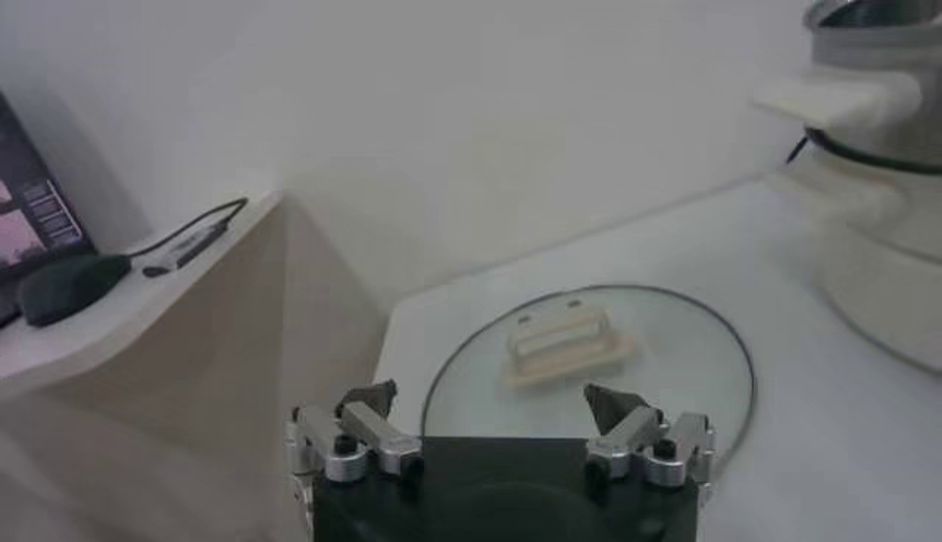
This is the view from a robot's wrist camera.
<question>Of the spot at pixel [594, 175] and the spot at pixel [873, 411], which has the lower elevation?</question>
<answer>the spot at pixel [873, 411]</answer>
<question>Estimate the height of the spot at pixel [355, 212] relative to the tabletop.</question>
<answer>approx. 5.2 in</answer>
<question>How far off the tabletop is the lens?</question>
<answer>approx. 11.7 in</answer>
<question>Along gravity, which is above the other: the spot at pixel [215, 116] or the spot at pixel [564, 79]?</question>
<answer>the spot at pixel [215, 116]</answer>
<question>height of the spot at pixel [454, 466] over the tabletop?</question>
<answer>approx. 7.9 in</answer>
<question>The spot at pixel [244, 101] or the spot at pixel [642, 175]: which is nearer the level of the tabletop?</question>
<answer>the spot at pixel [642, 175]</answer>
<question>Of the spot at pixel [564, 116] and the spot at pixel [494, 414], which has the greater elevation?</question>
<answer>the spot at pixel [564, 116]</answer>
